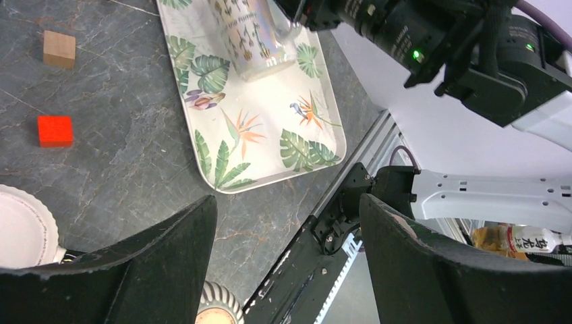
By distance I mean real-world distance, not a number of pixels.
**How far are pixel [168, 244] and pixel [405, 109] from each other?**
28.3 inches.

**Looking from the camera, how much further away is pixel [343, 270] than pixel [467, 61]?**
11.7 inches.

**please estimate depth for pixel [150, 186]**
13.5 inches.

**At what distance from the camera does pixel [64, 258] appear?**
9.8 inches.

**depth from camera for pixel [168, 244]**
3.5 inches.

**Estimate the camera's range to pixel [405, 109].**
28.1 inches.

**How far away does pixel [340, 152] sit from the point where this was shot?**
22.2 inches.

